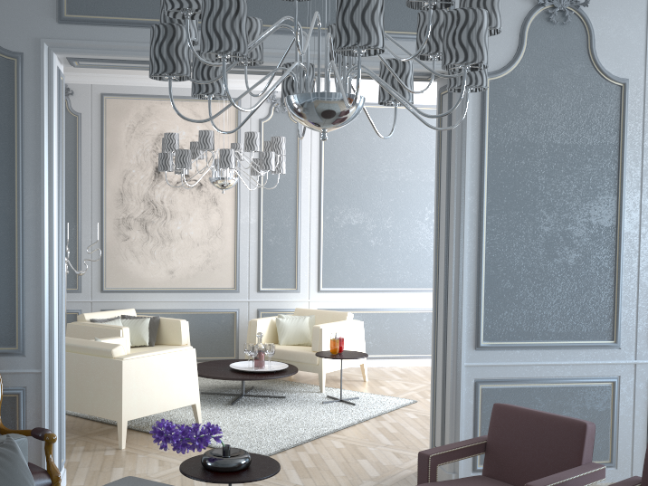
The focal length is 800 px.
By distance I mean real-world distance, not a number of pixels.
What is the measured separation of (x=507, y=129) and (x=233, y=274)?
3929 millimetres

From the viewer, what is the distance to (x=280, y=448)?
4891 millimetres

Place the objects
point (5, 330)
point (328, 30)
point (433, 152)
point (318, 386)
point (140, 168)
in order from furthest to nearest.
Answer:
1. point (433, 152)
2. point (140, 168)
3. point (318, 386)
4. point (5, 330)
5. point (328, 30)

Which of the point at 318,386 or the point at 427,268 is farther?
the point at 427,268

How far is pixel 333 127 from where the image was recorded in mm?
2310

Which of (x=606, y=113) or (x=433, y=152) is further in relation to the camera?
(x=433, y=152)

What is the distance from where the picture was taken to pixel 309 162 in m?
7.75

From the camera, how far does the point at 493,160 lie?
4.25 metres

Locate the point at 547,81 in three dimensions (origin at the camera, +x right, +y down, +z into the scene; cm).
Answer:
(117, -84, 429)

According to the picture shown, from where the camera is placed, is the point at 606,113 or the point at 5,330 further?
the point at 606,113

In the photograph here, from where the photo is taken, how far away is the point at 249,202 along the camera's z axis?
7645mm

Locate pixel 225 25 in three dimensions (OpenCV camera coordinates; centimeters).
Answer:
(-23, -52, 192)

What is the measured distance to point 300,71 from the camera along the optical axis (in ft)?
7.52

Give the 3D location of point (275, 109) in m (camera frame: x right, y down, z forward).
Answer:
(-0.46, -1.27, 7.67)

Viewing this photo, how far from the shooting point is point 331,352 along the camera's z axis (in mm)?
6247

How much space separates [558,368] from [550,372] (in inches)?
2.0

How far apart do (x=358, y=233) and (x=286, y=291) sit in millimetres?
912

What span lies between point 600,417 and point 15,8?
3.66m

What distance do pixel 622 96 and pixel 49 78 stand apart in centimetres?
295

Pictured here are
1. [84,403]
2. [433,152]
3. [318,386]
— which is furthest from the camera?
[433,152]

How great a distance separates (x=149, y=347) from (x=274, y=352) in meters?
1.18

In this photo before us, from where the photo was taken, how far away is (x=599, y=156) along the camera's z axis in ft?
14.3

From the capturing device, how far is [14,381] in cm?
379
